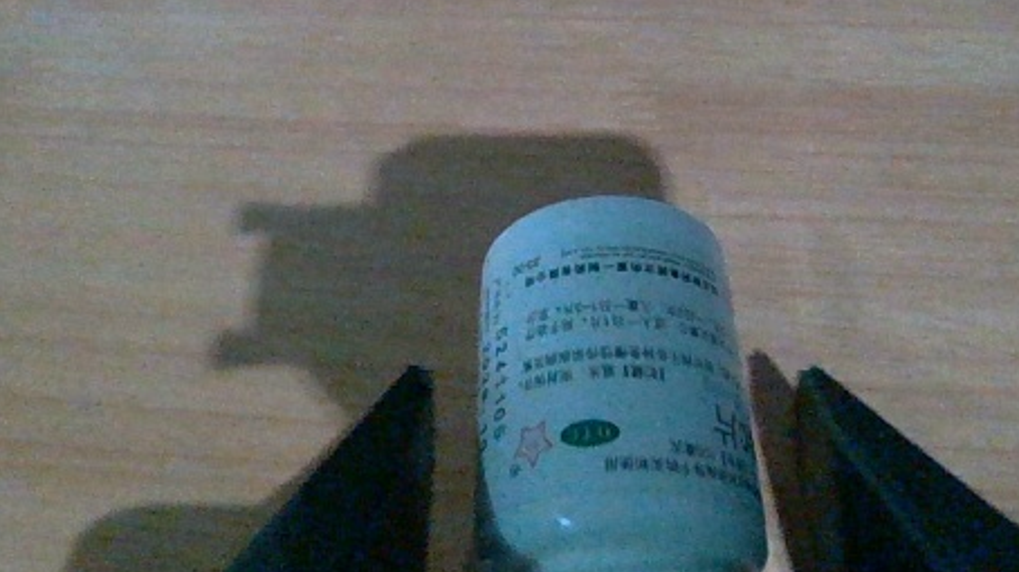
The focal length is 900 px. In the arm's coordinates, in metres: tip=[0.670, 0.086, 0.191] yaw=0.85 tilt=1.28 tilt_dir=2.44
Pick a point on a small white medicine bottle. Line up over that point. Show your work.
Small white medicine bottle: at (620, 514)
Where the gripper would land: (605, 401)
Error right in the image: about 0.001 m
Error up in the image: about -0.018 m
Image right, in the arm's axes = (cos(yaw), sin(yaw)) = (cos(0.85), sin(0.85)) = (0.660, 0.751)
Image up, in the arm's axes = (-sin(yaw), cos(yaw)) = (-0.751, 0.660)
Move = error right * image right + error up * image up = 0.001 * (0.660, 0.751) + (-0.018) * (-0.751, 0.660) = (0.014, -0.011) m
Goal = tip + move = (0.670, 0.086) + (0.014, -0.011) = (0.684, 0.075) m
Distance to move = sqrt(0.014^2 + (-0.011)^2) = 0.018 m
Lined up already (within 0.02 m)? 0.018 < 0.02, so yes
